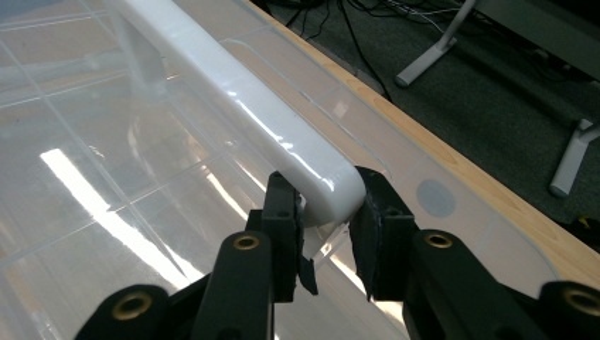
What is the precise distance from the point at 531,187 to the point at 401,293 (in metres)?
1.489

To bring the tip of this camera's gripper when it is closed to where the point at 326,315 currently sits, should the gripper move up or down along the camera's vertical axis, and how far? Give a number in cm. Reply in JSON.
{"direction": "down", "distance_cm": 12.9}

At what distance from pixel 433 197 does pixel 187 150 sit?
29.2cm

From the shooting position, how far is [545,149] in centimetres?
135.8

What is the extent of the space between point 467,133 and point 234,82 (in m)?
1.450

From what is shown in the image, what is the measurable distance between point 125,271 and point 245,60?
29.9 cm

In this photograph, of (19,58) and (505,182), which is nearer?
(19,58)

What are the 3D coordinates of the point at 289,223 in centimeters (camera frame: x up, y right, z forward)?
(-1.3, -0.2, 7.4)

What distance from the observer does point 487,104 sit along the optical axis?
1.438m

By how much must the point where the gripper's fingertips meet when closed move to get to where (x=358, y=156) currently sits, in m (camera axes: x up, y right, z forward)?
(0.023, 0.064, 0.265)

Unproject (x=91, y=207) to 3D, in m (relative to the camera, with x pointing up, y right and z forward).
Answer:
(-0.037, -0.204, 0.300)

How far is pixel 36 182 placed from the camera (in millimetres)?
304

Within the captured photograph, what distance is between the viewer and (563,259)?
355 millimetres

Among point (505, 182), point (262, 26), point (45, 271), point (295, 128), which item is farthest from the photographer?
point (505, 182)

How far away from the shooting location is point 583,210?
1.231m

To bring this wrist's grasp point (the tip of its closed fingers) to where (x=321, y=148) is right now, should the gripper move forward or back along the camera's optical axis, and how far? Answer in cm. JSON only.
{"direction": "back", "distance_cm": 1.8}

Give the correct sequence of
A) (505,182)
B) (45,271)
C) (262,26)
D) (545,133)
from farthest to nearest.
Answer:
1. (545,133)
2. (505,182)
3. (262,26)
4. (45,271)

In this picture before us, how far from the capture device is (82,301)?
0.860 ft

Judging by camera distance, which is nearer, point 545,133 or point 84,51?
point 84,51

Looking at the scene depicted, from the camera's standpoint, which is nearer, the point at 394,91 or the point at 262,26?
the point at 262,26

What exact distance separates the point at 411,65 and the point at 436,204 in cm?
124.3

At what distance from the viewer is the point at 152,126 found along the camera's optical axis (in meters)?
0.354

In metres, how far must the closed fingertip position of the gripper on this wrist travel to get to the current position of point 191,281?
0.223

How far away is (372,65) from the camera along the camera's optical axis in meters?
1.439

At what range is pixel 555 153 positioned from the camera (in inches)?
53.28

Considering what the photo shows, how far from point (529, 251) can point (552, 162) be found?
1290 millimetres

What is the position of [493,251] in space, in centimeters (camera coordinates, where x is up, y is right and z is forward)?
(-9.2, 21.9, 34.6)
